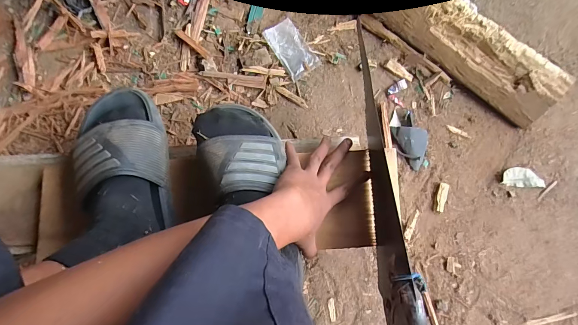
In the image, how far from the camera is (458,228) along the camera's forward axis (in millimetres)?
520

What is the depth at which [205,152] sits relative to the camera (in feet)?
1.254

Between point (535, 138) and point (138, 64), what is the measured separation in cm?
67.3

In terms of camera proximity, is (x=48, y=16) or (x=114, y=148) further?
(x=48, y=16)

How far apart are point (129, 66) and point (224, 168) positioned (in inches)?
12.79

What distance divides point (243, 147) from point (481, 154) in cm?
39.9

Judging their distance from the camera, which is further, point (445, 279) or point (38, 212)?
point (445, 279)

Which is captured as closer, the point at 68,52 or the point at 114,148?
the point at 114,148

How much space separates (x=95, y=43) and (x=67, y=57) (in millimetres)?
54

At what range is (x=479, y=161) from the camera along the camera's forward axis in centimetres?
53.7

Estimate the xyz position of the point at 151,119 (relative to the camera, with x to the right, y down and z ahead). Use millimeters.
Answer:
(-174, -54, 416)

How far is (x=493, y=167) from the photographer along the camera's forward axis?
0.534 m

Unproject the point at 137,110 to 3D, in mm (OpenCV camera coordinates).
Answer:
(-195, -67, 424)

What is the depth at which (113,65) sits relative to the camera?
554 millimetres

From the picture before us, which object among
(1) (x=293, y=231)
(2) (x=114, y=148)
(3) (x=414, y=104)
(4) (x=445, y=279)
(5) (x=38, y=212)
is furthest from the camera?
(3) (x=414, y=104)

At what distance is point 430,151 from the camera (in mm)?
543

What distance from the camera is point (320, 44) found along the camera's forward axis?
0.572 metres

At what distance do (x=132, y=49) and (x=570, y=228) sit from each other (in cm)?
76.6

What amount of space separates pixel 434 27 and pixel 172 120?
0.452 m

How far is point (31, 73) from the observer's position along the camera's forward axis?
0.536 metres

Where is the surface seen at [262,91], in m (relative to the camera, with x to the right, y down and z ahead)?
(-0.045, -0.119, 0.556)

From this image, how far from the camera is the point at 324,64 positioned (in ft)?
1.851

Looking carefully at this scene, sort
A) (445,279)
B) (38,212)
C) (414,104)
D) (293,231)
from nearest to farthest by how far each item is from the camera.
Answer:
(293,231), (38,212), (445,279), (414,104)
